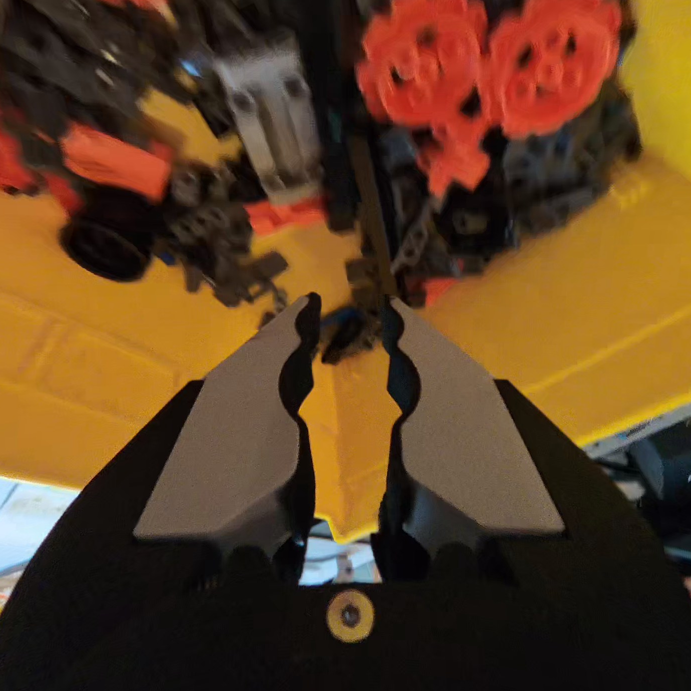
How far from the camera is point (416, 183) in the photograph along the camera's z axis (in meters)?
0.156

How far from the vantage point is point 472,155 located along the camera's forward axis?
131mm

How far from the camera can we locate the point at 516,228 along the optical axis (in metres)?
0.166

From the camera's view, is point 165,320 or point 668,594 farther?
point 165,320

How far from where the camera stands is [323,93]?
0.386 feet

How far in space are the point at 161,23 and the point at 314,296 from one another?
0.091 m

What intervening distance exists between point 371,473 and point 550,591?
0.143 meters

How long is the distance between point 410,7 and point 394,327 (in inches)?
3.35

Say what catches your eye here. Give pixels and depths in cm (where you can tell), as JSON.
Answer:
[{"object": "black tyre", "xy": [105, 240]}, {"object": "grey block", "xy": [272, 115], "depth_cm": 12.9}, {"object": "thin black rod", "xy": [375, 229], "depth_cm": 15.4}, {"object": "yellow bin", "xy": [656, 271], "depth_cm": 14.3}]

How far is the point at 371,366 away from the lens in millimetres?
223

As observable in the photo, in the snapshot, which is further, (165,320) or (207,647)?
(165,320)

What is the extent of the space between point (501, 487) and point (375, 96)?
0.115 meters

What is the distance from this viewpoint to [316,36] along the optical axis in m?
0.106

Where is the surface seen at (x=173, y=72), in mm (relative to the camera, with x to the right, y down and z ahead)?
(-54, -87, 127)

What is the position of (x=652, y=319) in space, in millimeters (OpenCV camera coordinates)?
(108, -10, 138)

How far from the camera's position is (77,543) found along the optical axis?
0.064m

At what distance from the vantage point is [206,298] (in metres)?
0.192
